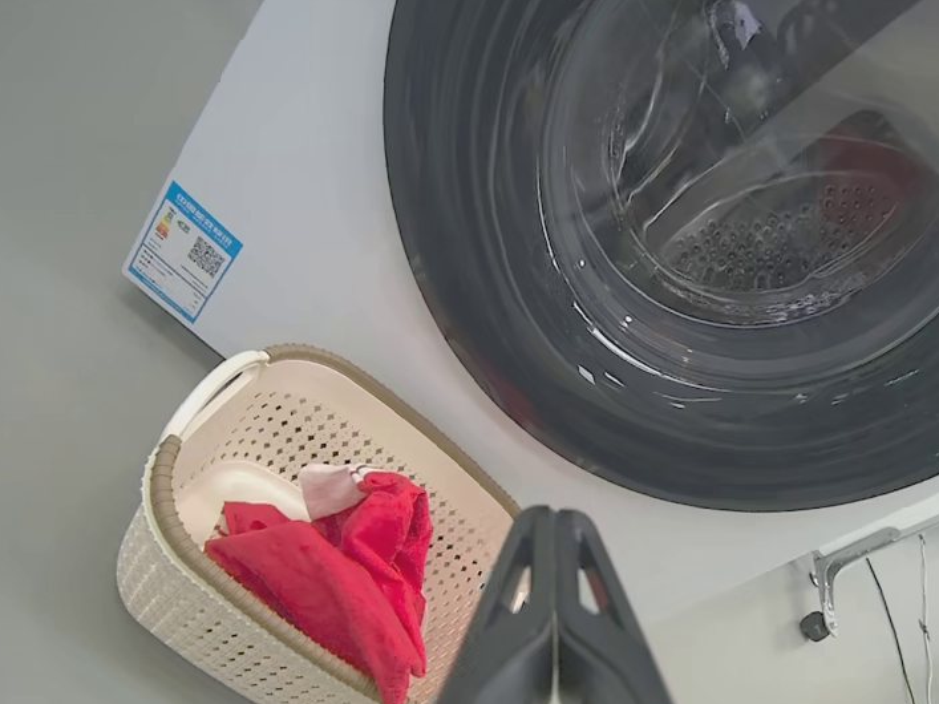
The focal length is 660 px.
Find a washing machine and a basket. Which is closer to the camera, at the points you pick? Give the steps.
Washing machine: pixel (797, 235), depth ≈ 44.8 cm
Basket: pixel (283, 411), depth ≈ 49.9 cm
Comparison: 44.8 < 49.9
Closer to the camera: washing machine
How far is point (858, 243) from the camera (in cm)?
43.8
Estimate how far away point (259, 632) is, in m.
0.338
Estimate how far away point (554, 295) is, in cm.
44.7
